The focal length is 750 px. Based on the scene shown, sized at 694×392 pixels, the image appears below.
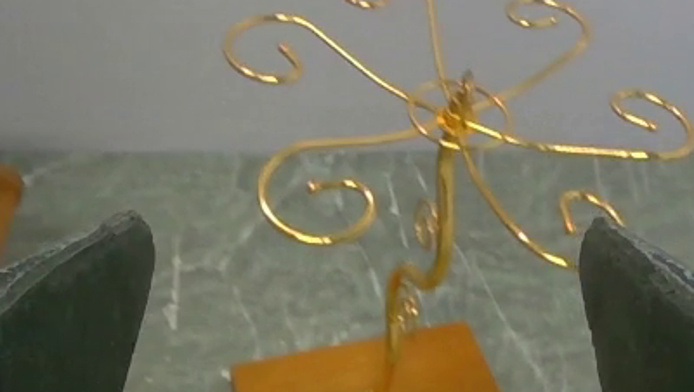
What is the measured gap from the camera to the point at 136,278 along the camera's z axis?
0.476 ft

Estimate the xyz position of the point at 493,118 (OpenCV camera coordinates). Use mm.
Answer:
(169, -89, 851)

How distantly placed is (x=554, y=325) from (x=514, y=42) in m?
0.294

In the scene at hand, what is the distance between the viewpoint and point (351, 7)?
0.723m

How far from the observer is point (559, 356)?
2.264 ft

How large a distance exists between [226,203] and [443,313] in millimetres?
241

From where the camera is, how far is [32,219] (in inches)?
28.24

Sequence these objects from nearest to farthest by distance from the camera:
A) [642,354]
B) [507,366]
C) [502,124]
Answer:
1. [642,354]
2. [507,366]
3. [502,124]

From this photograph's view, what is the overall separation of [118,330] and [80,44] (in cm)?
63.5

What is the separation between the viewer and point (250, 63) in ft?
2.468

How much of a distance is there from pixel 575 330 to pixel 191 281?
361 mm

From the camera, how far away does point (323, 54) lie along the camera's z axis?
2.481 feet

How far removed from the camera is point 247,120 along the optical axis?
0.804 m

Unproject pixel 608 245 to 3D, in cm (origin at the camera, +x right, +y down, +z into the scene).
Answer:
(4.5, 0.9, 12.8)

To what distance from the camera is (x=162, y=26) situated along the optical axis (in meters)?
0.710

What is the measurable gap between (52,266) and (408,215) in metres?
0.682

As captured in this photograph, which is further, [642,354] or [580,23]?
[580,23]

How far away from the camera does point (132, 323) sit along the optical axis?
0.144 metres

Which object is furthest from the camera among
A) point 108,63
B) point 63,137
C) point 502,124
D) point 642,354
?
point 502,124

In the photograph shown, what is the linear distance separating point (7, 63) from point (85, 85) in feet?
0.235

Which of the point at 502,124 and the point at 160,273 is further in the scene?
the point at 502,124

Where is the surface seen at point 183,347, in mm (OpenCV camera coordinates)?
(-136, 126, 647)

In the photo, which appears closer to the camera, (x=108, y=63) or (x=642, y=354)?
(x=642, y=354)
